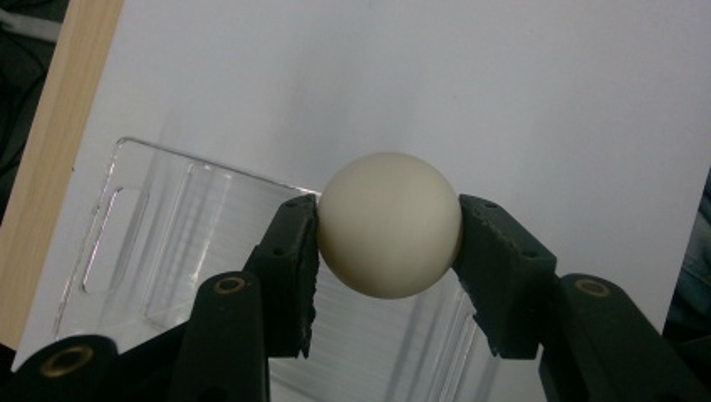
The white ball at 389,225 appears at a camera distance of 8 cm.
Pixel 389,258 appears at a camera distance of 8 cm.
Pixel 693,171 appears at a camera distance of 24 cm.
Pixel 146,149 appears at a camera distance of 34 cm.
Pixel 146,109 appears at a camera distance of 34 cm.
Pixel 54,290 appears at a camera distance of 36 cm.
